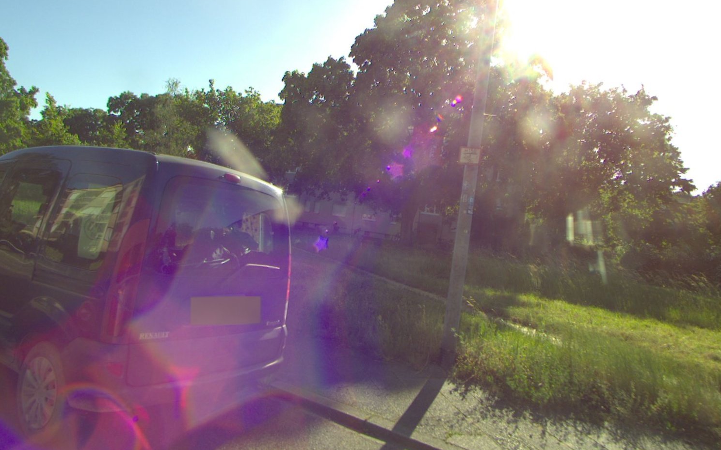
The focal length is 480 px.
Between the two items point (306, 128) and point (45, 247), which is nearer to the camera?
point (45, 247)

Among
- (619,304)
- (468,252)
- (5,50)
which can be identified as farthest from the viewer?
(5,50)

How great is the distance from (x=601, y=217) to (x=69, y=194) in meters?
40.3

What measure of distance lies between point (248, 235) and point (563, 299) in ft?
34.8

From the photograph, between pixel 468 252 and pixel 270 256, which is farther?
pixel 468 252

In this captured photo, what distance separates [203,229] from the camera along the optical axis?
9.65 feet

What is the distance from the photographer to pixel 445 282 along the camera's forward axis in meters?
12.0

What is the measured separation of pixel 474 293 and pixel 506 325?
3.08 m

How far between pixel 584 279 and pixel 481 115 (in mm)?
9426

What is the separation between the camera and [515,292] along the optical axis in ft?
39.8

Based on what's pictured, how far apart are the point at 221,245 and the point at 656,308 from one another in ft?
37.7

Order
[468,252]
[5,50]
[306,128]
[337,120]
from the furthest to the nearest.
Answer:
[5,50] > [306,128] > [337,120] > [468,252]

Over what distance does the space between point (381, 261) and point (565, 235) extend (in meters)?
27.8

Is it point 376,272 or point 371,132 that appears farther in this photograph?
point 371,132

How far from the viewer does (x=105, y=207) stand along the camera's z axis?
2879 mm

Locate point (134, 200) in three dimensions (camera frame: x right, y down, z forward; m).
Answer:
(-1.28, -0.13, 2.65)

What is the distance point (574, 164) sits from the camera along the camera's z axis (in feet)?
108

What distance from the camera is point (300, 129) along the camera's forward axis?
28.3 metres

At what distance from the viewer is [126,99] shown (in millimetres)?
69955

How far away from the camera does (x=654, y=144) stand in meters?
30.6

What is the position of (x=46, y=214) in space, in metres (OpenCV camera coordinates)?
(-1.98, -0.06, 2.94)

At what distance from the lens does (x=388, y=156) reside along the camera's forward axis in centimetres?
2547

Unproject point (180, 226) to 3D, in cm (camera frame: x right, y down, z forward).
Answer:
(-105, 1, 274)
